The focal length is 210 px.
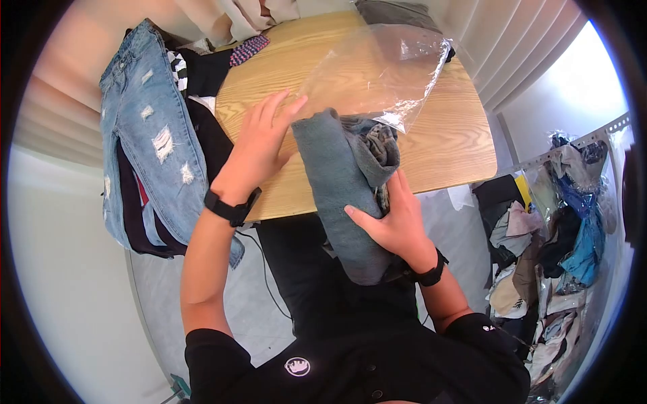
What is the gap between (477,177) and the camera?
1.192 feet

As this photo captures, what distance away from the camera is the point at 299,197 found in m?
0.394

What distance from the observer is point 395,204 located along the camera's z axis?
273 millimetres

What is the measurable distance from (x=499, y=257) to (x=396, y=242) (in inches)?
41.57

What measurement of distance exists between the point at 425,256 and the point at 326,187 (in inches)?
6.97

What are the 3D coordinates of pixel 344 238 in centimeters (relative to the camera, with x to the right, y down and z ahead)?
(2.7, 6.7, 31.2)

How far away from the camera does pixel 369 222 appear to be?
10.91 inches

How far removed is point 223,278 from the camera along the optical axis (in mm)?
287

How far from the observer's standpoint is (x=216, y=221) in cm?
25.4

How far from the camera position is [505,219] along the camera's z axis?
0.808m

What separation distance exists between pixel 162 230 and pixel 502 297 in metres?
1.510

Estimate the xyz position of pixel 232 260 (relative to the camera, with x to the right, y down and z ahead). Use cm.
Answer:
(-25.9, 18.3, 50.9)

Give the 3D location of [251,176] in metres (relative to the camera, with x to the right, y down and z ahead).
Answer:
(-0.100, -0.025, 0.264)

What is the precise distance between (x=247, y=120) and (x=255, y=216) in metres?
0.196

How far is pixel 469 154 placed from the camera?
14.47 inches

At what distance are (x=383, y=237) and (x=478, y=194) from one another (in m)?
1.033

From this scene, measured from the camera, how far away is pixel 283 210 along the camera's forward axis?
1.300ft
